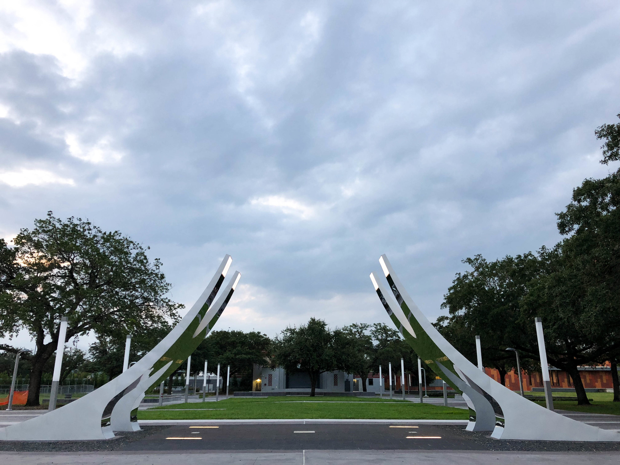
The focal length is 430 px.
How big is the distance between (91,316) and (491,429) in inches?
902

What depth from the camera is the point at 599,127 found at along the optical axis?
18.0 metres

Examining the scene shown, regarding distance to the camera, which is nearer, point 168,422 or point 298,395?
point 168,422

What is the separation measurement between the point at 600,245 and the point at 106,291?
26435mm

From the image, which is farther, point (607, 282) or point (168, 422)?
point (607, 282)

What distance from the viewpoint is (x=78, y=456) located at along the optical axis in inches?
323

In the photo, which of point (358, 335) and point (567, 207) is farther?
point (358, 335)

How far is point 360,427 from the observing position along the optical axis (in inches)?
509

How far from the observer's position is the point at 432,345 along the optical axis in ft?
37.4

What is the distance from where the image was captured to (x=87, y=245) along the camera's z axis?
26.8 meters

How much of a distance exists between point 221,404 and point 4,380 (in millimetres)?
38218

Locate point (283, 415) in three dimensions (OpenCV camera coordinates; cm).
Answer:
(-105, 724, 1714)

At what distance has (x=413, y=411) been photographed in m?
19.3

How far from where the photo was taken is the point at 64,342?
13516mm

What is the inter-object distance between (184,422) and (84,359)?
136 feet

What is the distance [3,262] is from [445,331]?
30.6 m

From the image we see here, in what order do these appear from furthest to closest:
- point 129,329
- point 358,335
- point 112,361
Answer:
1. point 358,335
2. point 112,361
3. point 129,329

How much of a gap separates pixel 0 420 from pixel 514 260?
95.8 ft

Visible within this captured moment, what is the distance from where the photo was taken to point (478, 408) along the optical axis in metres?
11.8

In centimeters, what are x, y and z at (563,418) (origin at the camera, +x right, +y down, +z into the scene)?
(600, 439, 1024)

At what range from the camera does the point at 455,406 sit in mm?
24922

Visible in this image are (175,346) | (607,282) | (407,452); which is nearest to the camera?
(407,452)

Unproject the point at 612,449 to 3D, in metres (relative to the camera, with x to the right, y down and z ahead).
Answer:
(6.33, 4.55, 9.06)
